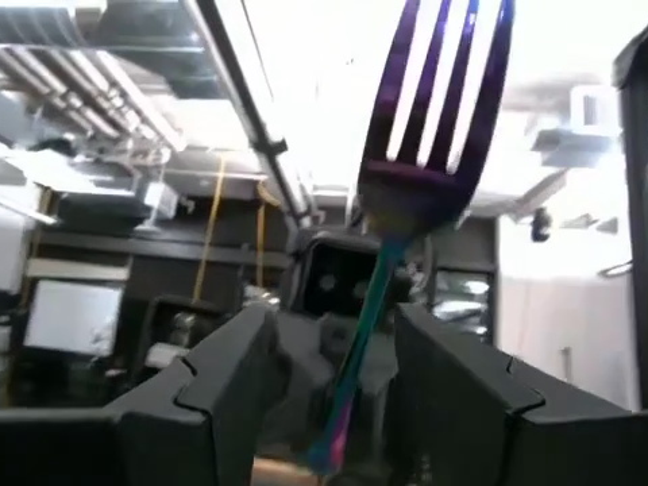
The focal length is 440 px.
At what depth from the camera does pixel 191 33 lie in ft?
6.296

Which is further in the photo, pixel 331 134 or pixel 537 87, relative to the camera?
pixel 331 134

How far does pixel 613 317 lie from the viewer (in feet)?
13.614

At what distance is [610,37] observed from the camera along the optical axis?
100.36 inches

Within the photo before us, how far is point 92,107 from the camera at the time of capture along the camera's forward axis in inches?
128.89

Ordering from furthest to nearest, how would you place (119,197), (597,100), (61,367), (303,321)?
(61,367) > (119,197) > (597,100) > (303,321)

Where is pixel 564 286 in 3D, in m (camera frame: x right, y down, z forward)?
(2.400, 0.442, 4.544)

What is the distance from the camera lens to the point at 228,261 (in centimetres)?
524.8

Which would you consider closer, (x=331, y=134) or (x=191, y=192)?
(x=331, y=134)

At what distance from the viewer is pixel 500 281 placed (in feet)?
16.838

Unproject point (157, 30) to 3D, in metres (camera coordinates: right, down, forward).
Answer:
(-0.761, -0.968, 1.935)

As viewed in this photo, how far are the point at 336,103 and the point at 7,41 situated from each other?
1.986 metres

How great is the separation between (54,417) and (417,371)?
0.234 ft

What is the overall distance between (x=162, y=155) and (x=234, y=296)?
1.896m

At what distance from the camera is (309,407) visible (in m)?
0.140

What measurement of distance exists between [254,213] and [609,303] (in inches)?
149.64

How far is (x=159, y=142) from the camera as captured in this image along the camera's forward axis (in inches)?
154.78
